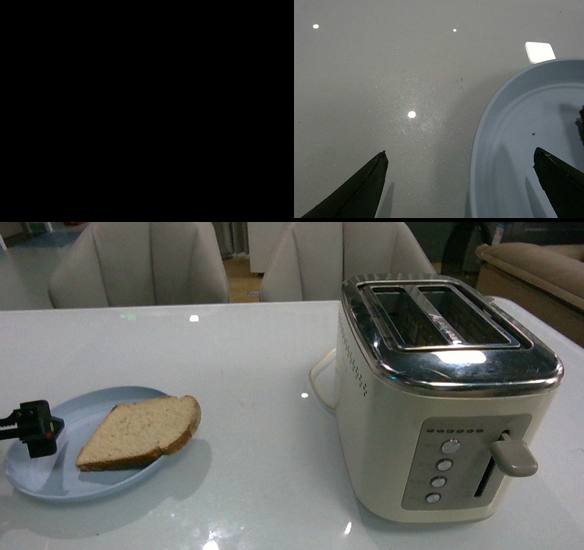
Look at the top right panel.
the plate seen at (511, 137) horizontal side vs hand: Right
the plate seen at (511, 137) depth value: 0.134m
